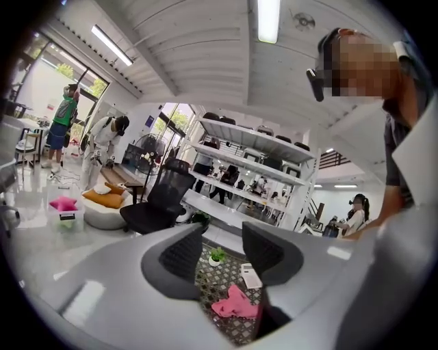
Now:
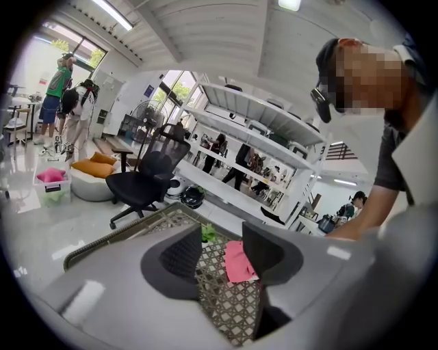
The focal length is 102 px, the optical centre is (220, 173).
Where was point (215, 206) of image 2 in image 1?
[220, 230]
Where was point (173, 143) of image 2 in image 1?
[179, 175]
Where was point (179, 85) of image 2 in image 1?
[177, 113]
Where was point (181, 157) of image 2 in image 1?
[186, 188]
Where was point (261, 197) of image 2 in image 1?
[265, 215]
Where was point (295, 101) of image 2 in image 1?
[283, 123]
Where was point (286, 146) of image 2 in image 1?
[279, 168]
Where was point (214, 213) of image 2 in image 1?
[220, 236]
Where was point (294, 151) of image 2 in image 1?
[288, 171]
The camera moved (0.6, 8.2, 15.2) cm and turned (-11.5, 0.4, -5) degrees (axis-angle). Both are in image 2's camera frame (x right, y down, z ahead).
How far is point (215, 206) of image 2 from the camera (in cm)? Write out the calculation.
In image 1: (220, 230)
Lens distortion: small
With the camera's turn undone = (220, 230) rotated by (11.5, -0.4, 5) degrees = (216, 205)
Shift in x = 216 - 215 = 1 px, too small to triangulate
Depth by eye ≈ 178.0 cm
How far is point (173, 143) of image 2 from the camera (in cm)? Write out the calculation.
In image 1: (179, 175)
Lens distortion: small
With the camera's turn undone = (179, 175) rotated by (11.5, -0.4, 5) degrees = (178, 151)
Shift in y = 151 - 143 = 8 px, too small to triangulate
Depth by eye ≈ 111.4 cm
